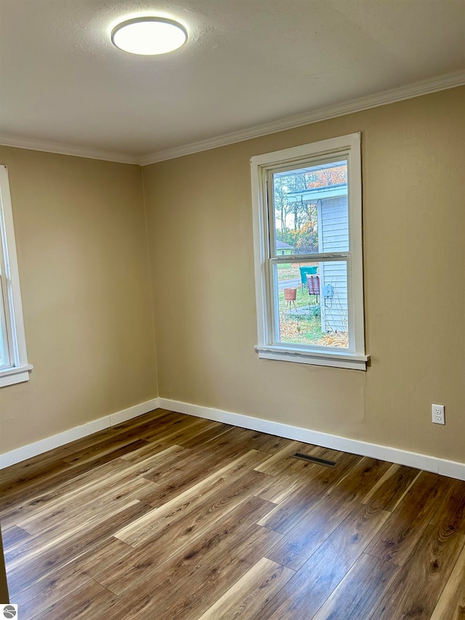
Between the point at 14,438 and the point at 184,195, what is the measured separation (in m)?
2.38

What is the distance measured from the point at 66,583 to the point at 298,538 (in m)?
1.13

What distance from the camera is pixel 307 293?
342cm

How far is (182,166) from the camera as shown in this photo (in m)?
3.95

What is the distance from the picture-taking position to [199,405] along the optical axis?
13.7ft

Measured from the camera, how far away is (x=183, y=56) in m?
2.13

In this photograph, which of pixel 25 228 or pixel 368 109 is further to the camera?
pixel 25 228

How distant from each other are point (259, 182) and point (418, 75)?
1.30 m

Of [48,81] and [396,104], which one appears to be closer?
[48,81]

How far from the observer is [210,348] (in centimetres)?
402

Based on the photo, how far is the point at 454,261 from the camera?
2.69m

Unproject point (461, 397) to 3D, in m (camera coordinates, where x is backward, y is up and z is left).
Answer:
(-2.76, -0.53, -1.39)

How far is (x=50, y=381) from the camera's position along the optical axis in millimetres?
3625

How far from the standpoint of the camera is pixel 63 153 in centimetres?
364

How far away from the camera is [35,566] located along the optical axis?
7.29 feet

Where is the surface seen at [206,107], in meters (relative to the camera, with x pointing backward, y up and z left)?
(-2.87, 1.28, 0.16)

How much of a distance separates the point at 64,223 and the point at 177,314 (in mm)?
1251

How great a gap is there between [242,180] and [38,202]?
1.59 meters

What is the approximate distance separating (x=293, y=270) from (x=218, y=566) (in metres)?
2.09

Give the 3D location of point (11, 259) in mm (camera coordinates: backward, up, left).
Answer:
(-3371, 377, 1634)

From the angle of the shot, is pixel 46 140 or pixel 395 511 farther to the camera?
pixel 46 140

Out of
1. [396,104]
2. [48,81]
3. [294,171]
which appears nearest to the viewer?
[48,81]

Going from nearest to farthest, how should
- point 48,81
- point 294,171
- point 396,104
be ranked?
1. point 48,81
2. point 396,104
3. point 294,171
